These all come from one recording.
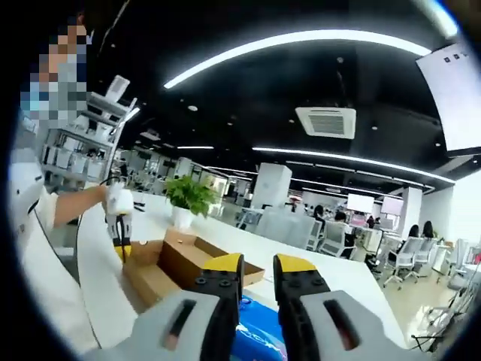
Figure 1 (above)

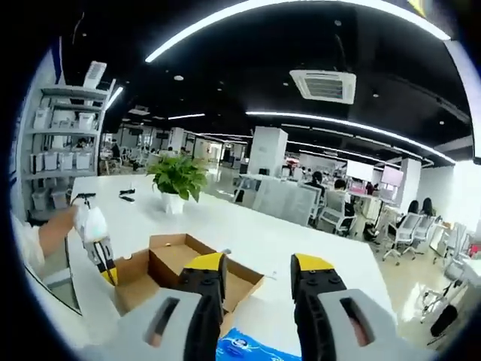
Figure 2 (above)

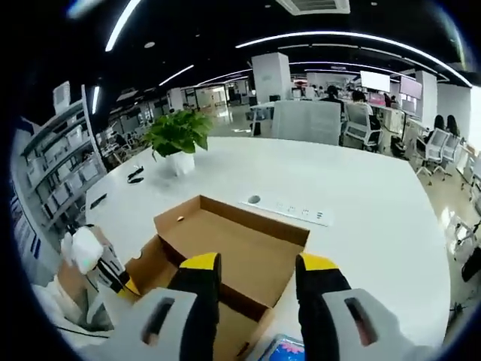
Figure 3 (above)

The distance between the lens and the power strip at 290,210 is 45.4 cm.
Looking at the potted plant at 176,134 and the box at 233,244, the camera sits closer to the box.
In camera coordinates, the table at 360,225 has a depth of 35.2 cm.
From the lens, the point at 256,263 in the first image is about 66.2 cm away.
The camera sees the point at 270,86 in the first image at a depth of 212.9 cm.
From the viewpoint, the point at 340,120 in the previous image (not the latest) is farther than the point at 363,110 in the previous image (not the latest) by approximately 78.6 cm.
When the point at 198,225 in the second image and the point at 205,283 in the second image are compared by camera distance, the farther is the point at 198,225 in the second image.
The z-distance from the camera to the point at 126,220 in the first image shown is 30.9 cm.
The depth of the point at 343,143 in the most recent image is 228.7 cm.
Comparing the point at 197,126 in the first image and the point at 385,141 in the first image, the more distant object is the point at 197,126 in the first image.
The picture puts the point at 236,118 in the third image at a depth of 518.9 cm.
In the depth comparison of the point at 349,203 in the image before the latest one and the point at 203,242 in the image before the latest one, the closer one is the point at 203,242 in the image before the latest one.
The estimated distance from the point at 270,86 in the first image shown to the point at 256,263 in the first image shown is 238.6 cm.
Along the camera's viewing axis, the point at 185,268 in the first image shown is 35.6 cm out.
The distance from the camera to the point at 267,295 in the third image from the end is 40.6 cm.
